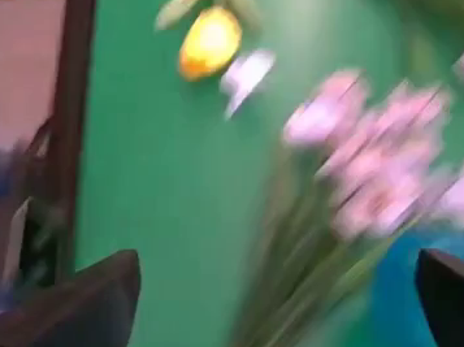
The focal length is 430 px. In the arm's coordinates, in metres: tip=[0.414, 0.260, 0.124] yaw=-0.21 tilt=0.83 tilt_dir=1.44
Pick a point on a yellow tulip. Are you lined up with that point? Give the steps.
Yellow tulip: pixel (213, 37)
Spot straight below the gripper: (281, 341)
Offset right in the image: about -0.035 m
Offset up in the image: about 0.180 m
Image right, in the arm's axes = (cos(yaw), sin(yaw)) = (cos(-0.21), sin(-0.21)) = (0.978, -0.208)
Image up, in the arm's axes = (-sin(yaw), cos(yaw)) = (0.208, 0.978)
Move = offset right * image right + offset up * image up = -0.035 * (0.978, -0.208) + 0.180 * (0.208, 0.978) = (0.003, 0.183) m
Target = tip + move = (0.414, 0.260) + (0.003, 0.183) = (0.417, 0.443) m
Length of the move = sqrt(0.003^2 + 0.183^2) = 0.183 m
Lined up (within 0.02 m)? 0.183 >= 0.02, so no
